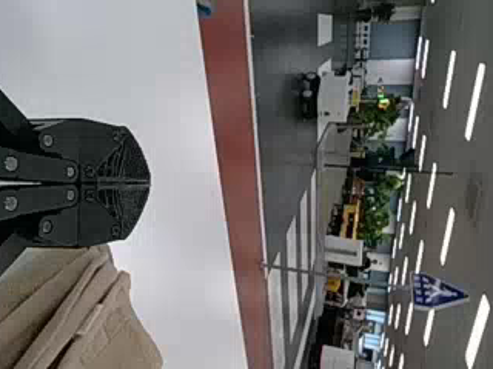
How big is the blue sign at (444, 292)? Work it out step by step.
Actual size ≈ 45.4 cm
Endpoints: (413, 292), (466, 292)
Size in pixels = 466 - 413 = 53 px
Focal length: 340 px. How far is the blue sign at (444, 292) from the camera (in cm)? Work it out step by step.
Depth = focal length · actual size / size in pixels = 340 · 45.4 / 53 = 291.2 cm
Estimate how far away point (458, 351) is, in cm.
500.3
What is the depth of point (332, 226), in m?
9.175
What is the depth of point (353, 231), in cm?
880.6
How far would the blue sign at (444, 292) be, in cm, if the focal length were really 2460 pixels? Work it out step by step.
Depth = focal length · actual size / size in pixels = 2460 · 45.4 / 53 = 2107.2 cm
